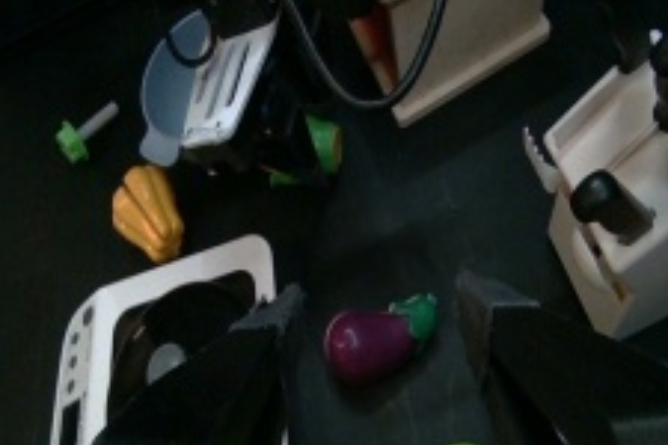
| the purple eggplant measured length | 0.073 m. |
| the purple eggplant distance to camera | 0.304 m. |
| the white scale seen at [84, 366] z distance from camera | 0.337 m. |
